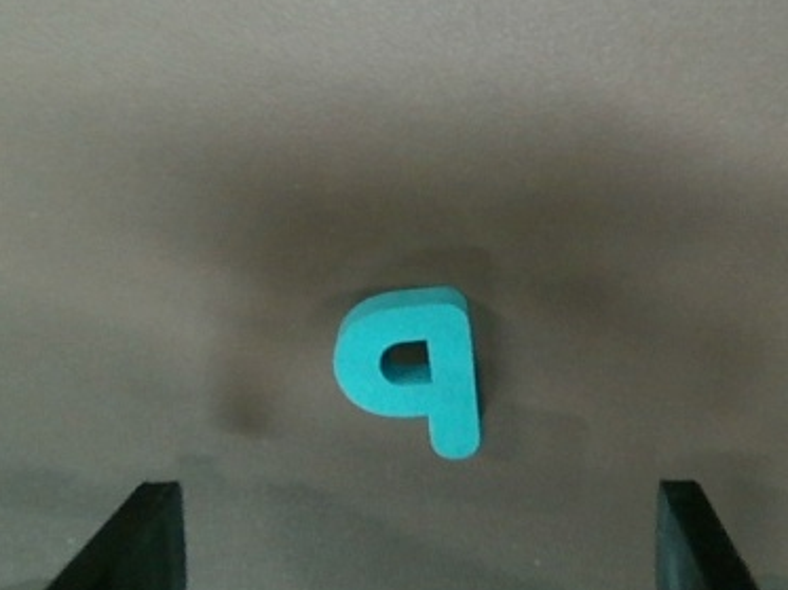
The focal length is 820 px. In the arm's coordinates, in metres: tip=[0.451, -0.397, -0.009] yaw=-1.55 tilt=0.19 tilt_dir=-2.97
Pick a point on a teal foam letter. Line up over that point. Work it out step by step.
Teal foam letter: pixel (436, 392)
Where the gripper would land: (422, 501)
Offset right in the picture ≈ 0.004 m
Offset up in the picture ≈ 0.029 m
Picture right, in the arm's axes = (cos(yaw), sin(yaw)) = (cos(-1.55), sin(-1.55)) = (0.021, -1.000)
Picture up, in the arm's axes = (-sin(yaw), cos(yaw)) = (1.000, 0.021)
Move = offset right × picture right + offset up × picture up = 0.004 × (0.021, -1.000) + 0.029 × (1.000, 0.021) = (0.029, -0.003) m
New position = tip + move = (0.451, -0.397) + (0.029, -0.003) = (0.480, -0.400) m
Length of the move = √(0.029² + (-0.003)²) = 0.029 m
Already lined up (within 0.02 m)? 0.029 ≥ 0.02, so no
